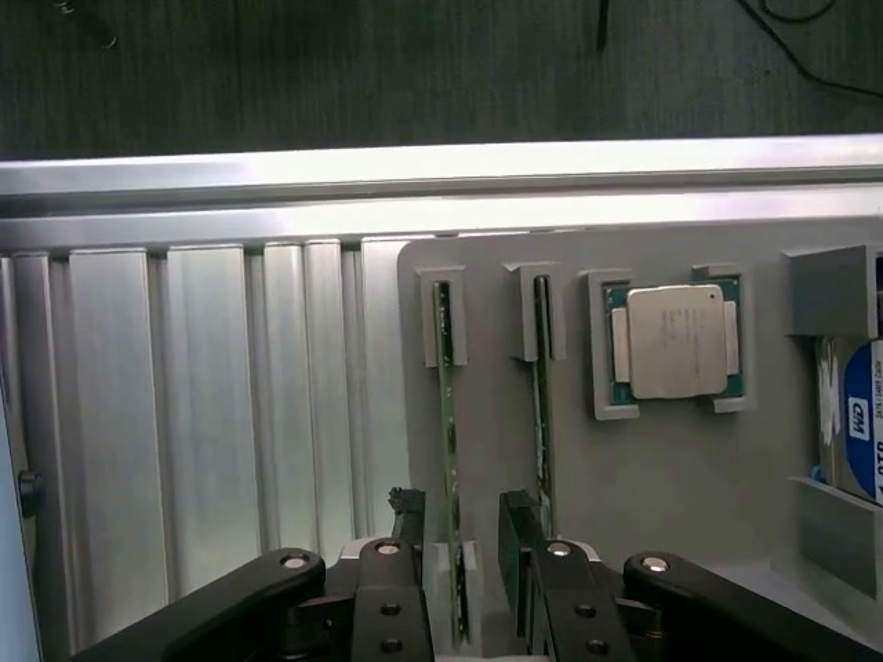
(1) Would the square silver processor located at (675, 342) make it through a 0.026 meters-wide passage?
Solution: No.
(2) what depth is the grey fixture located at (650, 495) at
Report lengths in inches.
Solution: 8.8 inches.
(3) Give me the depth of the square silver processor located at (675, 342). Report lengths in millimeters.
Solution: 208 millimeters.
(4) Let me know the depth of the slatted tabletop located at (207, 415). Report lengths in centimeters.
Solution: 22.2 centimeters.
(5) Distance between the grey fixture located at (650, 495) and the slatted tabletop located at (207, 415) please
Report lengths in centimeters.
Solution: 18.5 centimeters.
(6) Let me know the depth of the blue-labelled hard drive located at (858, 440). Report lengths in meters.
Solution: 0.199 meters.
